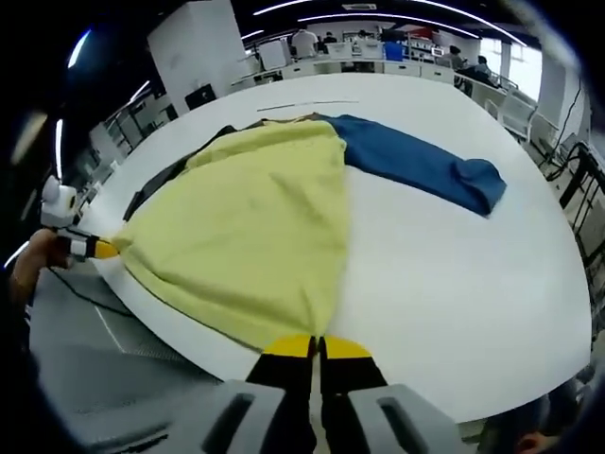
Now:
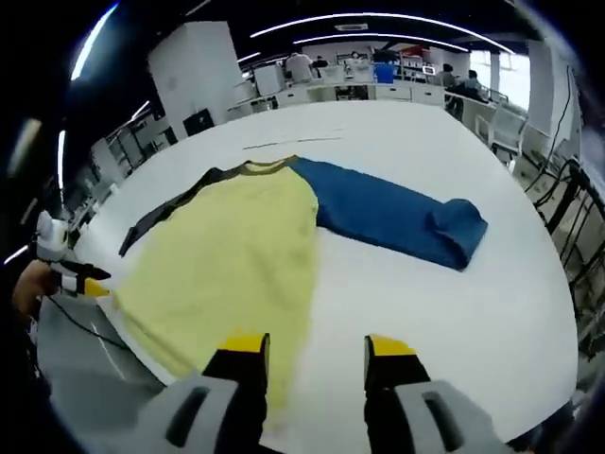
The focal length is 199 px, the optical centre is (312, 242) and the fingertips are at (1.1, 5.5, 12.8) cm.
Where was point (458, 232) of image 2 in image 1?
[481, 185]
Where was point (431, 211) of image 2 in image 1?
[455, 164]
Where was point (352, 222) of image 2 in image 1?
[379, 164]
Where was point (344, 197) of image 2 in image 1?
[370, 143]
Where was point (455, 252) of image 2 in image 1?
[479, 200]
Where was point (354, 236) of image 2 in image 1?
[382, 175]
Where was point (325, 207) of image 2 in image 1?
[352, 149]
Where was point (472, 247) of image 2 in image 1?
[493, 200]
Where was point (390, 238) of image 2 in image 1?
[418, 180]
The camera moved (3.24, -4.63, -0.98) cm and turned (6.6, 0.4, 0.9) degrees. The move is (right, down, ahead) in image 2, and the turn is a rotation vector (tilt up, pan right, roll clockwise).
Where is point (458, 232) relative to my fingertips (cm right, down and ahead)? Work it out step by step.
Same point in image 1: (481, 185)
Lens distortion: too large to triangulate
Depth by eye ≈ 20.4 cm
Right of the camera ≈ 18.5 cm
Down from the camera ≈ -1.4 cm
From the fingertips = (right, down, depth) − fingertips = (18.5, -1.4, 20.4) − (1.1, 5.5, 12.8) = (17.4, -6.9, 7.6) cm
If I closed now, would that point be between the fingertips? no
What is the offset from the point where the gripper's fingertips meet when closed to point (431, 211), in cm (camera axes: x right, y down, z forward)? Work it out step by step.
Same point in image 1: (455, 164)
Lens distortion: too large to triangulate
Depth by eye ≈ 23.5 cm
Right of the camera ≈ 16.3 cm
Down from the camera ≈ -4.3 cm
From the fingertips = (right, down, depth) − fingertips = (16.3, -4.3, 23.5) − (1.1, 5.5, 12.8) = (15.2, -9.8, 10.7) cm
If I closed now, would that point be between the fingertips? no
